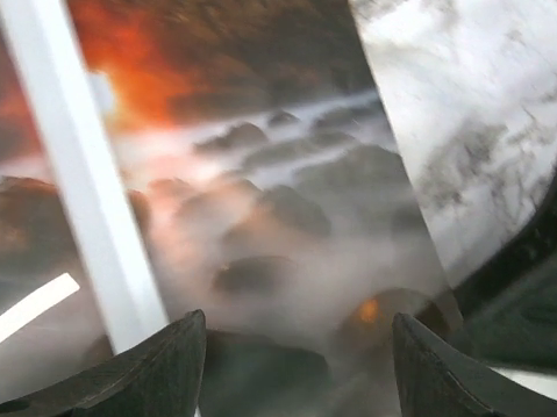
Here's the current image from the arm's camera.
<question>The white frame bar sideways from the fingers: how far (cm)?</question>
<answer>12.3 cm left.</answer>
<question>How far ahead of your fingertips is the white frame bar, counting only the way the gripper faces (cm)?</question>
<answer>13.8 cm.</answer>
